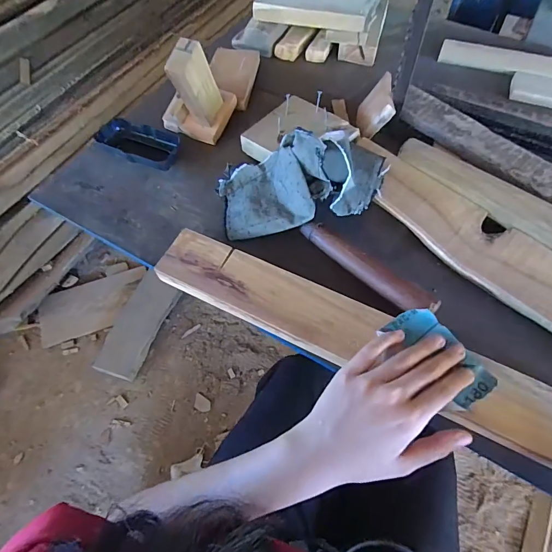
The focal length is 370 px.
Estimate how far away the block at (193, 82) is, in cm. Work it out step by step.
Endpoints: (177, 41), (211, 125)
Real size ~ 10.8 cm
Apparent size = sqrt((211 - 177)**2 + (125 - 41)**2) = 91 px
Distance from the camera = focal length * real size / apparent size = 370 * 10.8 / 91 = 43.9 cm
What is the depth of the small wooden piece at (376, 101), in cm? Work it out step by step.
Endpoints: (389, 72), (362, 136)
Real size ~ 9.1 cm
Apparent size = sqrt((389 - 362)**2 + (136 - 72)**2) = 69 px
Distance from the camera = focal length * real size / apparent size = 370 * 9.1 / 69 = 48.8 cm
